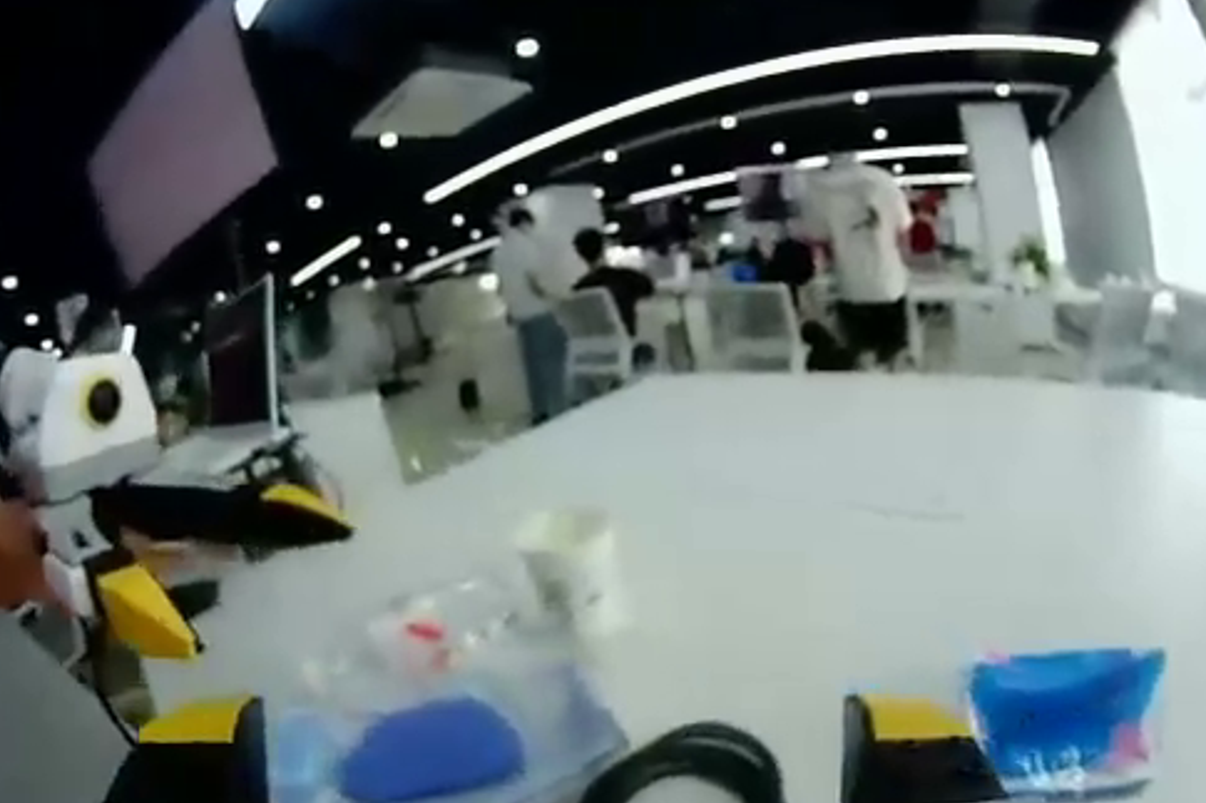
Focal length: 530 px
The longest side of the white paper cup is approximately 93 millimetres.
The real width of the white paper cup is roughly 61 millimetres.
